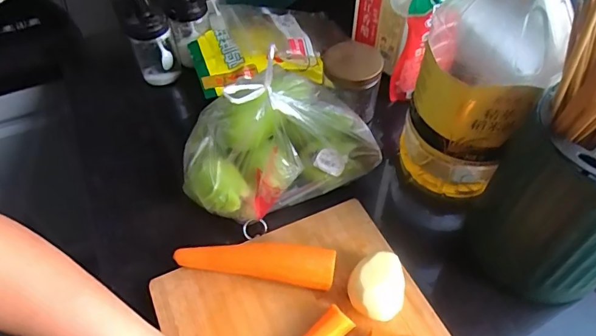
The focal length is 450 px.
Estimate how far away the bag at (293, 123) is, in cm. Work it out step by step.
Endpoints: (208, 211), (330, 90)
Physical size ≈ 20.7 cm
Size in pixels = √((330 - 208)² + (211 - 90)²) = 172 px
Depth = focal length · physical size / size in pixels = 450 · 20.7 / 172 = 54.2 cm
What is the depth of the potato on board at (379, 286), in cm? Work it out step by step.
Endpoints: (379, 251), (379, 321)
Physical size ≈ 7.5 cm
Size in pixels = 321 - 251 = 70 px
Depth = focal length · physical size / size in pixels = 450 · 7.5 / 70 = 48.2 cm
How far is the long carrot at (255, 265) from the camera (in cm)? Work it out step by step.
Endpoints: (174, 251), (333, 278)
Physical size ≈ 17.9 cm
Size in pixels = √((333 - 174)² + (278 - 251)²) = 161 px
Depth = focal length · physical size / size in pixels = 450 · 17.9 / 161 = 50.0 cm
